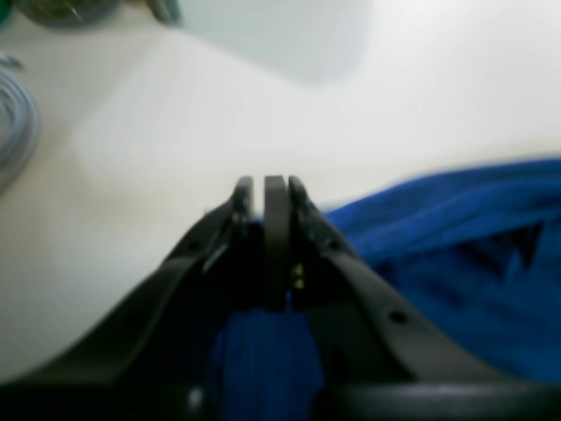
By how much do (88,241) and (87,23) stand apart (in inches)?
8.37

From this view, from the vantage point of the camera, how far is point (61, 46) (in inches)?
11.31

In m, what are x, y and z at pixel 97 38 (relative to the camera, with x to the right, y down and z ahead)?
(-0.170, -0.160, 0.288)

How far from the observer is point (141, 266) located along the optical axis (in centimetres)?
23.0

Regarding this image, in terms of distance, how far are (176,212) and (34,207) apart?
117mm

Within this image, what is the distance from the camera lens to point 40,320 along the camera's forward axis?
0.22m

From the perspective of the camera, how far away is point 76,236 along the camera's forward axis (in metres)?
0.24

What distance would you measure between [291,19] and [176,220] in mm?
207

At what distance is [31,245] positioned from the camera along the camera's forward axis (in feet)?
0.78

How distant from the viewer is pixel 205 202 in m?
0.24

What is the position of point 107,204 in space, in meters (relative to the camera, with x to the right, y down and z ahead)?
(-0.136, -0.005, 0.243)

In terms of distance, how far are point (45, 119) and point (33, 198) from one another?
7.2cm

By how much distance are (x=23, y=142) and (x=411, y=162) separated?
12.59 inches

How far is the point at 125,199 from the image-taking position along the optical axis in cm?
24.4

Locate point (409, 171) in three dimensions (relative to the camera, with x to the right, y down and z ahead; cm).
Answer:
(9.7, -3.0, 24.6)

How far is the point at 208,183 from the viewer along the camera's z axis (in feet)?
0.81

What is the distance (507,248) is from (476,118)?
105 mm

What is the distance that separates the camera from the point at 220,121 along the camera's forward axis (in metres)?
0.26
